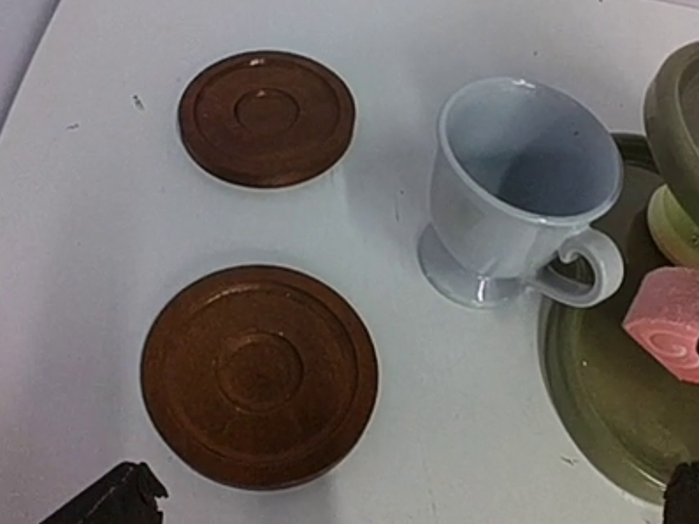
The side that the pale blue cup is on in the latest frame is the right.
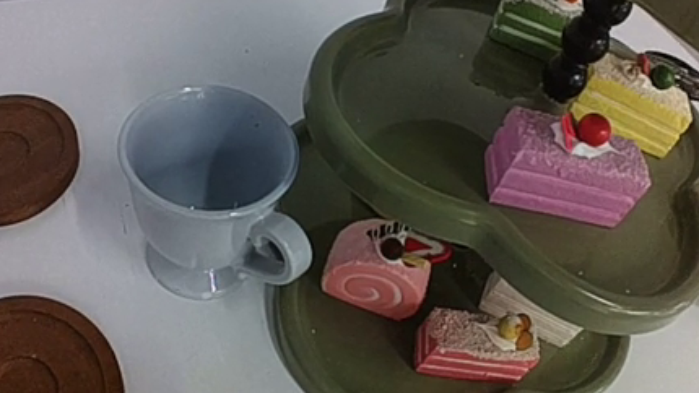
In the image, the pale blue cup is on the left.
